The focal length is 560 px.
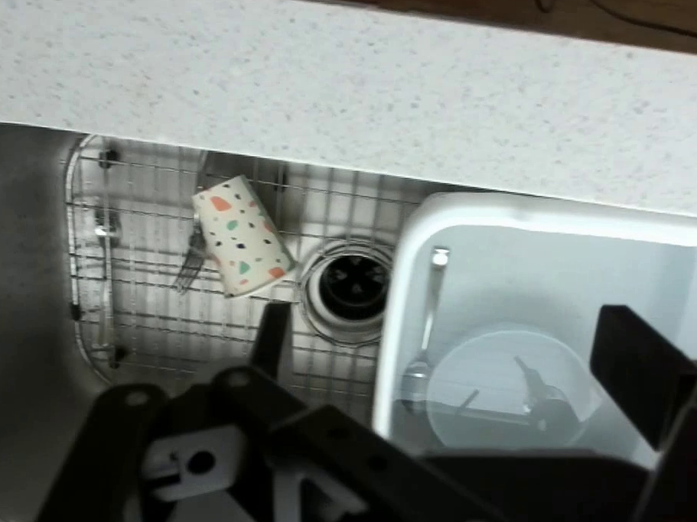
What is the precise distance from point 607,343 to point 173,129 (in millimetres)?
307

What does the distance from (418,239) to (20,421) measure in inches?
18.82

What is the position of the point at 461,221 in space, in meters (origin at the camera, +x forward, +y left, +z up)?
(0.429, -0.086, 0.030)

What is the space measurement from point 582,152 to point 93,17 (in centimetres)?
32.0

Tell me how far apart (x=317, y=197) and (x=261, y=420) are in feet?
1.74

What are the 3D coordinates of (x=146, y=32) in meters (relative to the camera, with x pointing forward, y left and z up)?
(0.348, 0.126, 0.142)

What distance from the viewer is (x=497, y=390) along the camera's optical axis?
0.61 meters

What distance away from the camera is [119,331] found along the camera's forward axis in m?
0.70

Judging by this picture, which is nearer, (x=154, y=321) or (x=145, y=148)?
(x=145, y=148)

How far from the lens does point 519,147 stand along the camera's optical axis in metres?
0.37

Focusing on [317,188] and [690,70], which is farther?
[317,188]

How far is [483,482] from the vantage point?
0.294 ft

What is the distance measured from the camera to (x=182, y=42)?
0.35 metres

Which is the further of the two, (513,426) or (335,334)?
(335,334)

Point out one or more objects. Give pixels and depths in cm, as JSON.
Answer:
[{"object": "cup", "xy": [245, 236], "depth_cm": 55.1}, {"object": "fork", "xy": [192, 261], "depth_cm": 64.2}]

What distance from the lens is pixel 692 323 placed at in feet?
1.72

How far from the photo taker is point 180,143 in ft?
1.23

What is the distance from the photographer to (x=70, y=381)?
68.2 centimetres
